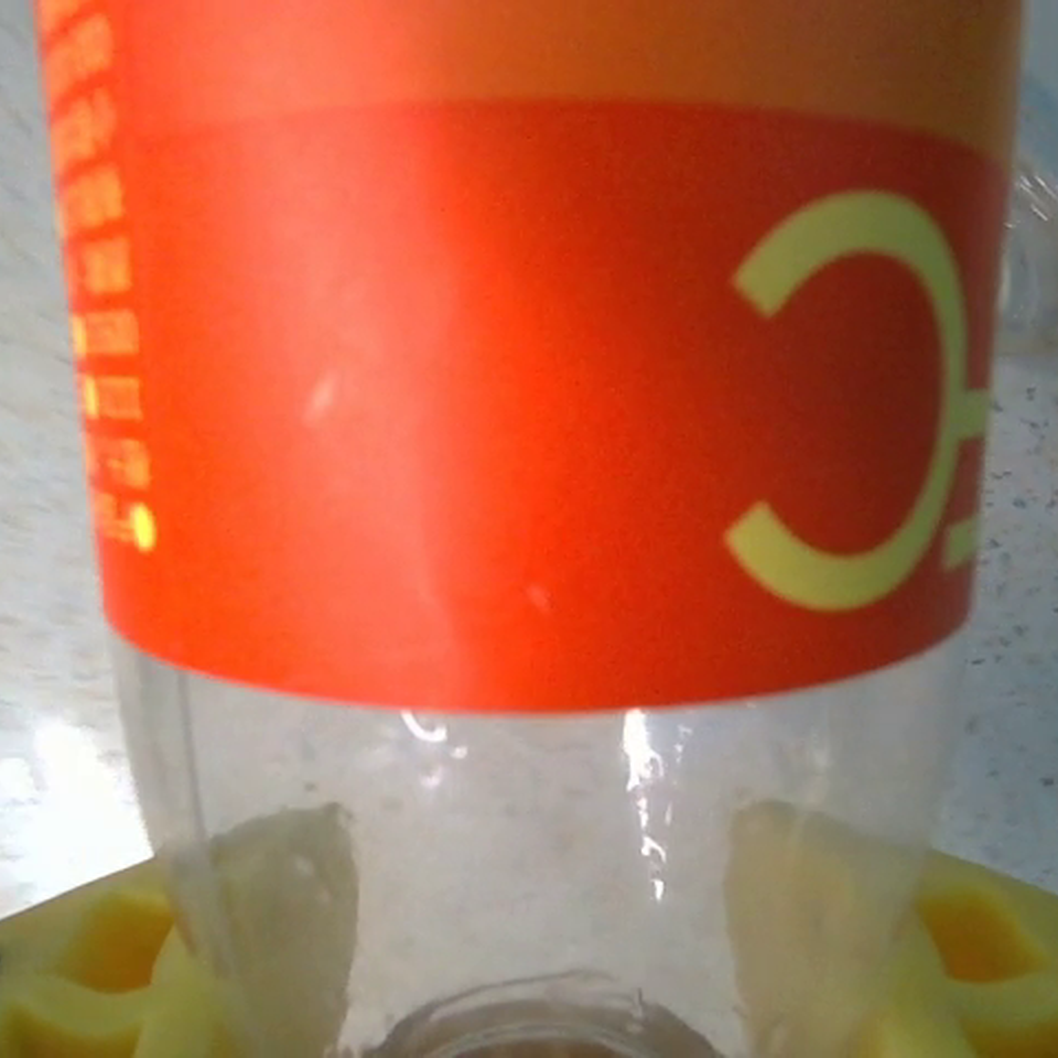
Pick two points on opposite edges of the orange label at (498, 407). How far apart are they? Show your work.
Real size ~ 3.7 cm
Edges: (467, 709), (531, 97)
Apparent size = sqrt((531 - 467)**2 + (709 - 97)**2) = 615 px
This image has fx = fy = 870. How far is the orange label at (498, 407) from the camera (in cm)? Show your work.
Distance = focal length * real size / apparent size = 870 * 3.7 / 615 = 5.2 cm
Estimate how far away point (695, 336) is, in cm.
5.3
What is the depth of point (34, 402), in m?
0.250
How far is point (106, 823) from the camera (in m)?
0.215
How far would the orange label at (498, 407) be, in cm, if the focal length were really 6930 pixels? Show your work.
Distance = focal length * real size / apparent size = 6930 * 3.7 / 615 = 41.7 cm
